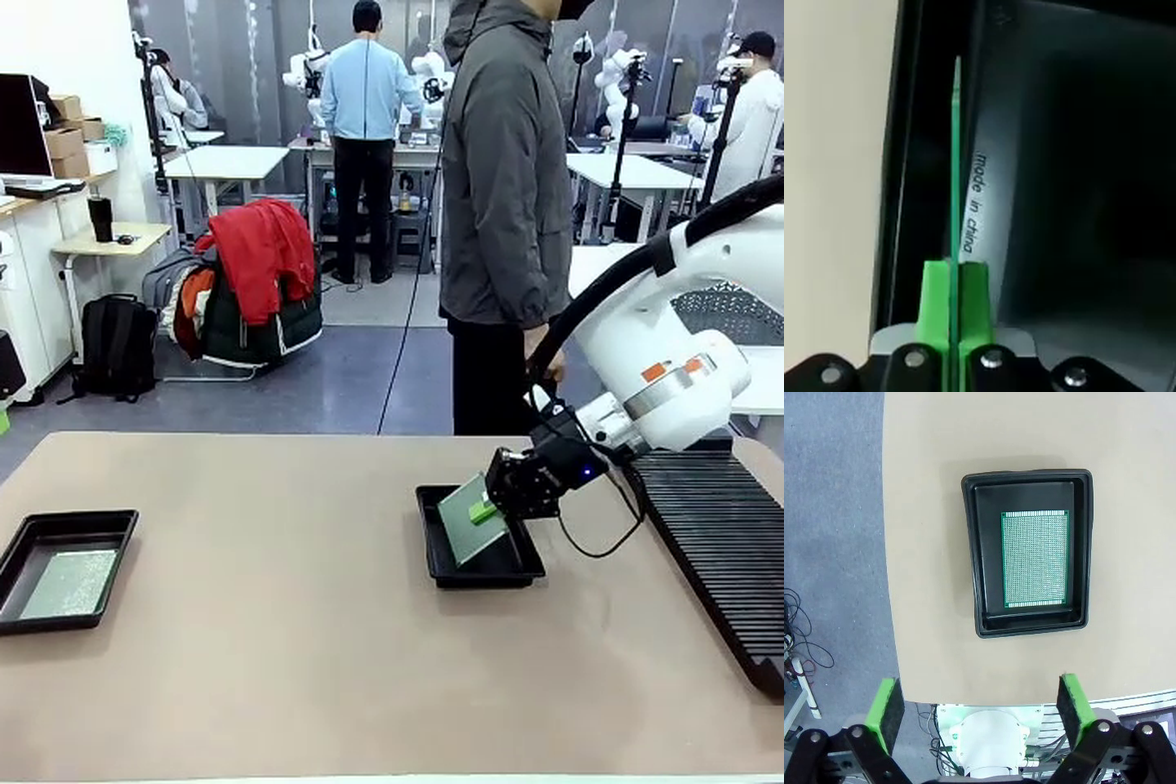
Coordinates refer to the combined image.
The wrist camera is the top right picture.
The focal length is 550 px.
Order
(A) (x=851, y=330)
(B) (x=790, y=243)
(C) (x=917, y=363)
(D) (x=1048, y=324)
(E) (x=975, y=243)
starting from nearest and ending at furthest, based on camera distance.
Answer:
1. (C) (x=917, y=363)
2. (D) (x=1048, y=324)
3. (E) (x=975, y=243)
4. (A) (x=851, y=330)
5. (B) (x=790, y=243)

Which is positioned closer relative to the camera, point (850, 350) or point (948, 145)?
point (948, 145)

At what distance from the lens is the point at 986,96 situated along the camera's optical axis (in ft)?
0.682

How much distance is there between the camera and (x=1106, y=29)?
0.541 feet

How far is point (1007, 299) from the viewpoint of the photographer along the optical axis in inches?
8.59

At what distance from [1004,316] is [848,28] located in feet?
0.544

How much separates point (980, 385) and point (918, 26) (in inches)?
5.21

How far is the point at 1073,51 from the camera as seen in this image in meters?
0.176

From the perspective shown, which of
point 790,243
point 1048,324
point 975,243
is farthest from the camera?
point 790,243

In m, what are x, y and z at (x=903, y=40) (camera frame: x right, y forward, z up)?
(-0.027, 0.190, 0.056)

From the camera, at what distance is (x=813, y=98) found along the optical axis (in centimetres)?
31.0

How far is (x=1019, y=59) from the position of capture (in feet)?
0.631

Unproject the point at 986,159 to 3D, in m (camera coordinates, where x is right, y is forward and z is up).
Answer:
(0.002, 0.214, 0.014)

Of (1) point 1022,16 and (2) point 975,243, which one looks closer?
(1) point 1022,16

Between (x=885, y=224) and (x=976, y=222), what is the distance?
0.122ft

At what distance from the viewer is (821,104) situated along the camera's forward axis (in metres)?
0.303

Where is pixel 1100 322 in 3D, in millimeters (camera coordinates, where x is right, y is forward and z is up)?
(43, 188, -45)

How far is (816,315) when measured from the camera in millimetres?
361

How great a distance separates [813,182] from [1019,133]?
17.4 cm

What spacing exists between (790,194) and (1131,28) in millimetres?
268

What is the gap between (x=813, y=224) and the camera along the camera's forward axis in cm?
33.8
